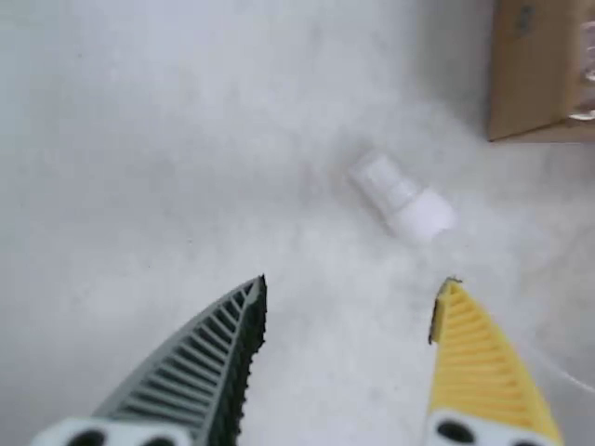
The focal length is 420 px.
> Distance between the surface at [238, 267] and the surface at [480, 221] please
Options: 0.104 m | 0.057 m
0.104 m
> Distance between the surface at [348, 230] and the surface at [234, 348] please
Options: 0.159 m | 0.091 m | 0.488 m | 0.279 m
0.091 m
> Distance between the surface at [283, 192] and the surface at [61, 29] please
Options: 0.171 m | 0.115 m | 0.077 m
0.115 m
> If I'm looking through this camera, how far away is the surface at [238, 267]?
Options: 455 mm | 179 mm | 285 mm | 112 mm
179 mm
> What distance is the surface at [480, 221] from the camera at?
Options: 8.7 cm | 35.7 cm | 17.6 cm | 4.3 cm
17.6 cm
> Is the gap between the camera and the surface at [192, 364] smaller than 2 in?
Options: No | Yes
No
